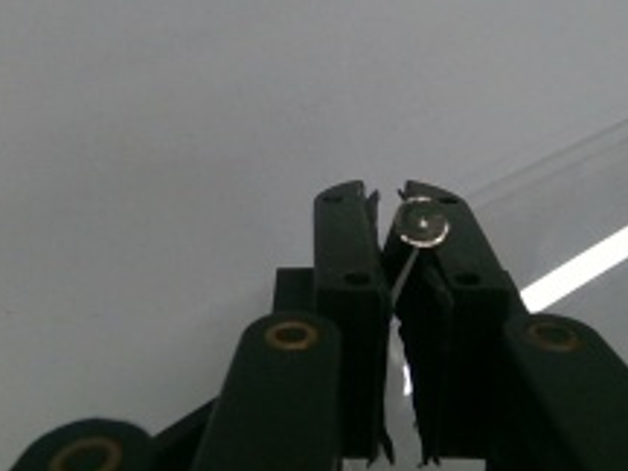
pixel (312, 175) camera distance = 14.1 centimetres.
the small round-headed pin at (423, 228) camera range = 9.0 centimetres.
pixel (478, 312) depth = 7.8 centimetres.
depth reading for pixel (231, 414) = 6.2 centimetres.
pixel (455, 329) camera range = 7.8 centimetres.
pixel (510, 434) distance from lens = 7.3 centimetres.
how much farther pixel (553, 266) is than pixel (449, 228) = 4.2 centimetres.
